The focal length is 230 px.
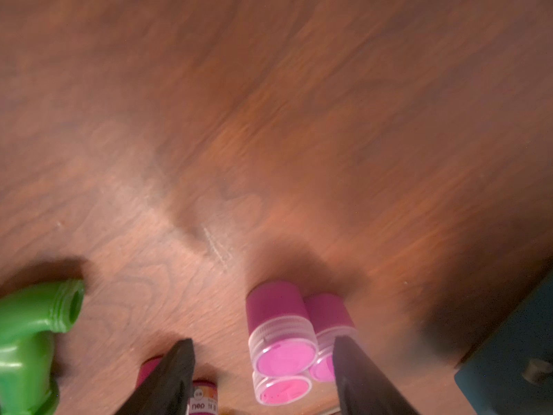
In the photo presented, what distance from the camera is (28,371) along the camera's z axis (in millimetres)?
100

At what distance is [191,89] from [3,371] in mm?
139

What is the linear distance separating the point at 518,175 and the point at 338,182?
98mm

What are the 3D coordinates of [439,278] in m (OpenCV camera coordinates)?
(0.109, 0.045, 0.161)

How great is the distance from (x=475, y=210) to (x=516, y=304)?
139 millimetres

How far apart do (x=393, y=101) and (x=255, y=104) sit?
0.052 m

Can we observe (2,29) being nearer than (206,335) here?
Yes

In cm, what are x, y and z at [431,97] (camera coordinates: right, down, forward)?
(5.9, -3.9, 9.2)

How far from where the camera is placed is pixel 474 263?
0.159 m

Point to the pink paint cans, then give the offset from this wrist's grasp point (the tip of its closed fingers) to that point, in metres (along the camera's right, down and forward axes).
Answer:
(280,331), offset (0.006, 0.001, 0.012)

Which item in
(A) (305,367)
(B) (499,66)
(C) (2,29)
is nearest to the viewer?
(C) (2,29)

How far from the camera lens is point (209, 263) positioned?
11.2cm

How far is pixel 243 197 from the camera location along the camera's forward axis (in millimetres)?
98

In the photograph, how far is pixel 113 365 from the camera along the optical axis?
0.139m

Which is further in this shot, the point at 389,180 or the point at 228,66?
the point at 389,180

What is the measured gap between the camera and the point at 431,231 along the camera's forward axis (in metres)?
0.133

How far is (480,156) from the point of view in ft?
0.370

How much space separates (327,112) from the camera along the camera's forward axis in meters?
0.087
